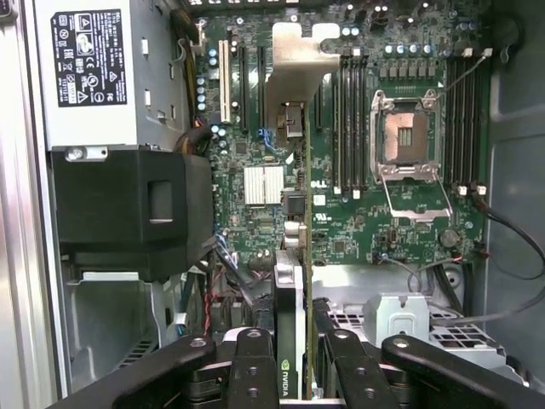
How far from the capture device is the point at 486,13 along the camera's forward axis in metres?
0.354

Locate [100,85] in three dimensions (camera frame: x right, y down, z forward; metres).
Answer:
(-0.120, -0.086, 0.233)

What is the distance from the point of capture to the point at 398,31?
359mm

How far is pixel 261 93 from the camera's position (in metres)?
0.370

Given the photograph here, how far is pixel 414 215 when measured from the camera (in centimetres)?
33.0

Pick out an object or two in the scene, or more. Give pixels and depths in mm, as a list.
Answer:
- CPU socket [407,141]: 369 mm
- gpu [289,290]: 128 mm
- labelled power supply [89,60]: 232 mm

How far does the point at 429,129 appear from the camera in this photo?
1.204ft

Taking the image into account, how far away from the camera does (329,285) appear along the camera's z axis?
40.4 cm

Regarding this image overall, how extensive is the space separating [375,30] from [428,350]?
14.15 inches

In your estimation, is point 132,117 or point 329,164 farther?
point 329,164

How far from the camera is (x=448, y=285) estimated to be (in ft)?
1.293

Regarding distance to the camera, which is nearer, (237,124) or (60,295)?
(60,295)

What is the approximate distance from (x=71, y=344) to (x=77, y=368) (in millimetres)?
23

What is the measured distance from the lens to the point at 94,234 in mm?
244

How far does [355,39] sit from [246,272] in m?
0.286

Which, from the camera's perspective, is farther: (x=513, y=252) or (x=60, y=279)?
(x=513, y=252)

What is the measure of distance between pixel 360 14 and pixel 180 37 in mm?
188

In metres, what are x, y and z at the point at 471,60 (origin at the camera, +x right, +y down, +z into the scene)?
(0.214, -0.158, 0.355)
